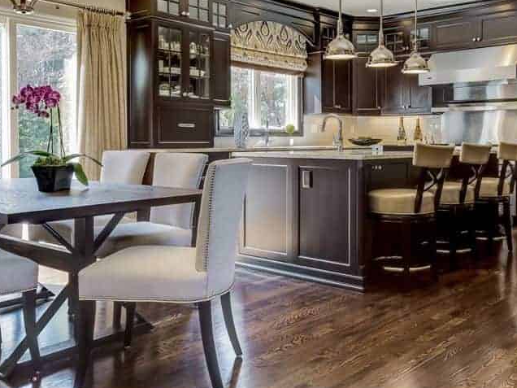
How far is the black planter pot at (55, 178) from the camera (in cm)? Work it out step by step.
Edges: (30, 168), (74, 168)
Physical span ≈ 21.2 cm
Span in the image = 74 − 30 = 44 px
Focal length ≈ 570 px
Distance from the camera = focal length × physical span / span in the image = 570 × 21.2 / 44 = 274.6 cm
